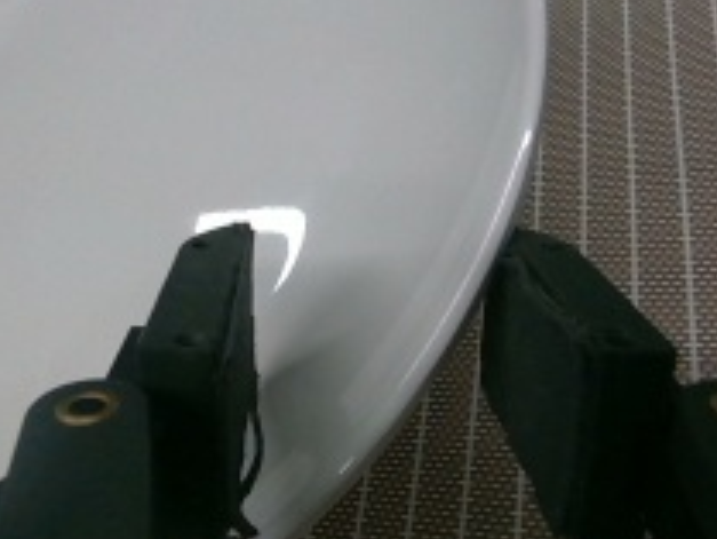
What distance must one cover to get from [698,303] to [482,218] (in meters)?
0.12

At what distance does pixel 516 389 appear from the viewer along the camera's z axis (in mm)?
88

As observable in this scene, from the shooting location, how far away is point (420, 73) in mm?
129

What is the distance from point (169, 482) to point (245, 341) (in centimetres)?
1.8

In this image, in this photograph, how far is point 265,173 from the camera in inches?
5.92

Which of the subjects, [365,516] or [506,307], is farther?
[365,516]

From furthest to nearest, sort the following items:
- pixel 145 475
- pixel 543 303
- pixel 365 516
1. pixel 365 516
2. pixel 543 303
3. pixel 145 475

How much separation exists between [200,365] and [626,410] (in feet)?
0.13

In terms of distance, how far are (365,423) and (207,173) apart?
0.293 feet

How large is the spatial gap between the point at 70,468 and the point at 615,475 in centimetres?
5.1

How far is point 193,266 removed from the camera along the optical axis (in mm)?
87

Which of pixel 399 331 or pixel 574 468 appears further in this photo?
pixel 399 331

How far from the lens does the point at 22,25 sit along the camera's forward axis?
0.20 m

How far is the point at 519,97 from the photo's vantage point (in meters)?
0.10

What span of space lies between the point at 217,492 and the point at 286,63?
4.30 inches

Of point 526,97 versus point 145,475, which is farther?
point 526,97

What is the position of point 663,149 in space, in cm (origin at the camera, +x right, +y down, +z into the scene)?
(8.6, -3.4, 21.7)

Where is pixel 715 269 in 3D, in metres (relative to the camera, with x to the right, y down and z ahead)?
(0.089, 0.000, 0.194)

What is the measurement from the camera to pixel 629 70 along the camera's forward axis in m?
0.24

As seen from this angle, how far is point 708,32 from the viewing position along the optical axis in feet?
0.77

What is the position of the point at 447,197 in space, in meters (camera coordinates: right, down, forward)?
(0.013, -0.011, 0.111)

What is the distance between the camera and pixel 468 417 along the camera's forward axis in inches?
7.68

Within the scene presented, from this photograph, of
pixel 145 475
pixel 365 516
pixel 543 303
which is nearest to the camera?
pixel 145 475
